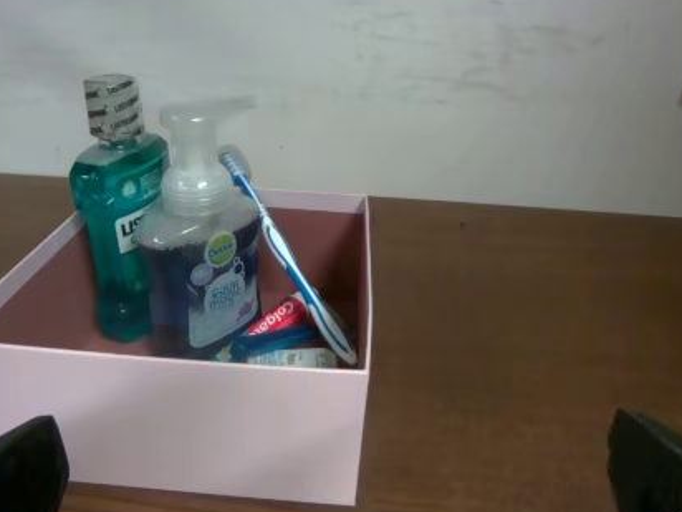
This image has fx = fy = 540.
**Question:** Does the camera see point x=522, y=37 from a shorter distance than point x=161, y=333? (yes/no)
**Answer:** No.

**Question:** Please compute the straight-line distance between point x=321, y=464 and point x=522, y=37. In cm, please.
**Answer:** 46.5 cm.

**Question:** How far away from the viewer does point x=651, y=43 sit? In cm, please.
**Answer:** 53.6 cm.

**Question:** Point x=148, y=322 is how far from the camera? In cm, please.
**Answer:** 36.9 cm.

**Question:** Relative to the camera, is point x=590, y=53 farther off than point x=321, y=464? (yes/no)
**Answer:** Yes.

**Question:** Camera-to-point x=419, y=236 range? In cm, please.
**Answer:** 54.7 cm.

